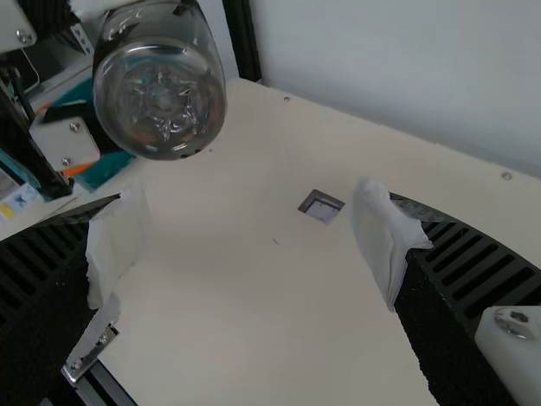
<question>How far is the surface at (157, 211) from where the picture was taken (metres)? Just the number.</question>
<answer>0.614</answer>
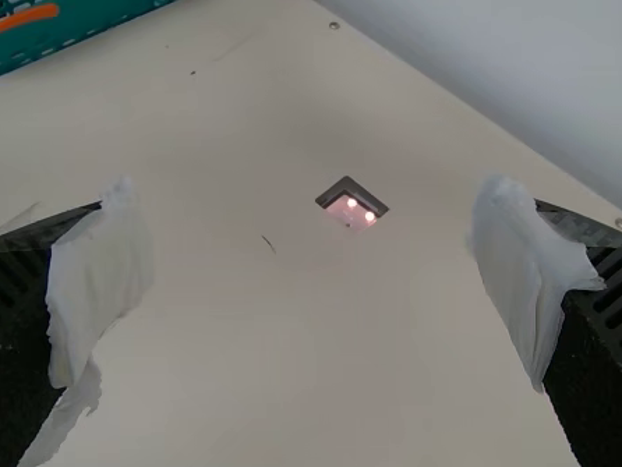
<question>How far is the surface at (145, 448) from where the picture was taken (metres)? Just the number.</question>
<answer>0.435</answer>
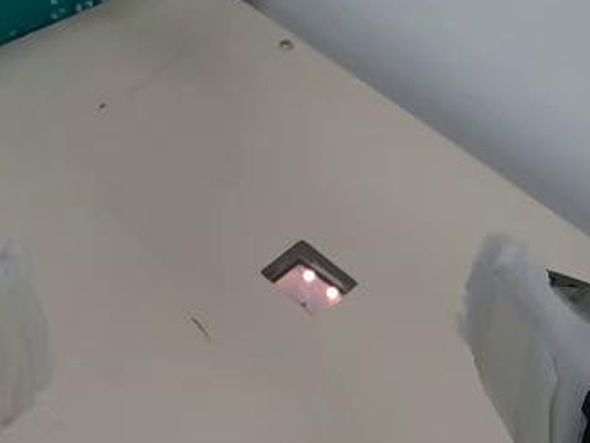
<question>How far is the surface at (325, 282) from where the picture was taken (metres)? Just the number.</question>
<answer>0.571</answer>
